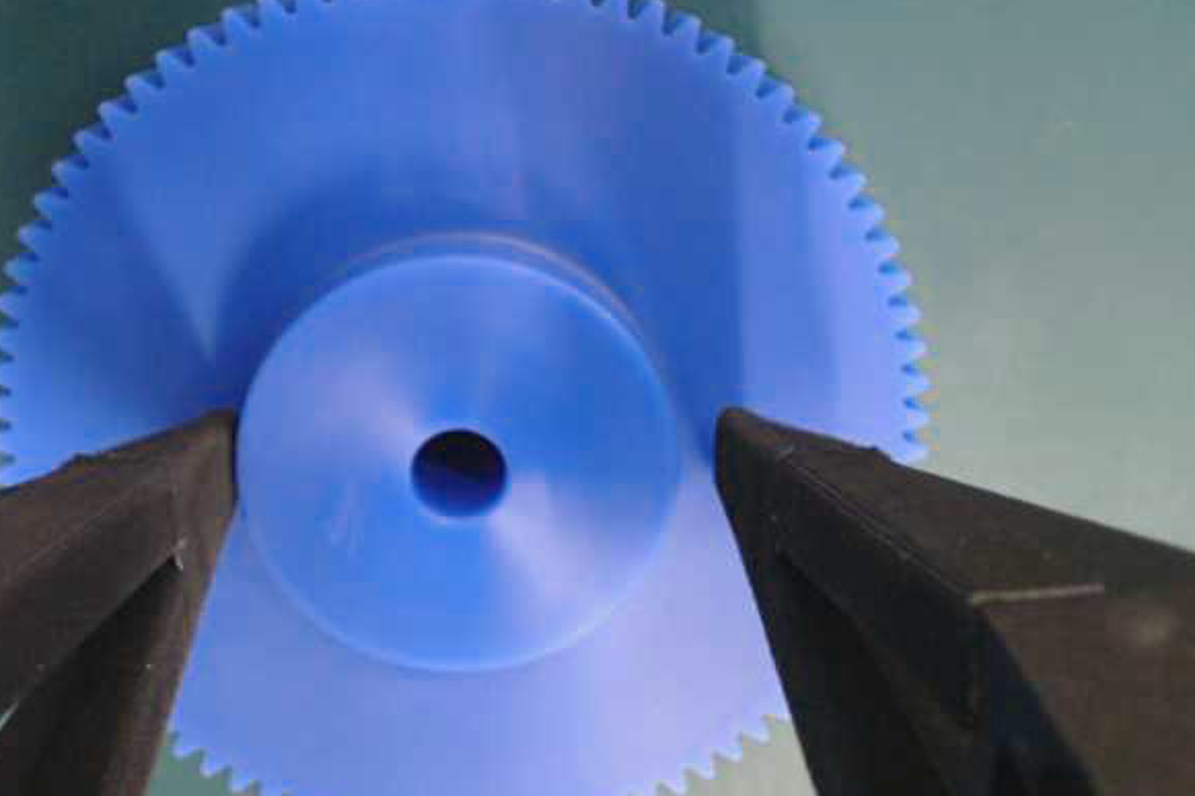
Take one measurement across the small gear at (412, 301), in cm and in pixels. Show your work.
Real size ≈ 12.0 cm
Opposite edges: (222, 14), (713, 754)
Size in pixels = √((713 - 222)² + (754 - 14)²) = 888 px
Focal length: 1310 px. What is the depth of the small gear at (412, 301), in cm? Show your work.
Depth = focal length × real size / size in pixels = 1310 × 12.0 / 888 = 17.7 cm
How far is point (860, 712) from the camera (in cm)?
13.0
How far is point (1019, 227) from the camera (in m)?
0.184
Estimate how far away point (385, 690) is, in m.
0.182
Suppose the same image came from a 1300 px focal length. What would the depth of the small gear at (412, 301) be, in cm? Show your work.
Depth = focal length × real size / size in pixels = 1300 × 12.0 / 888 = 17.6 cm
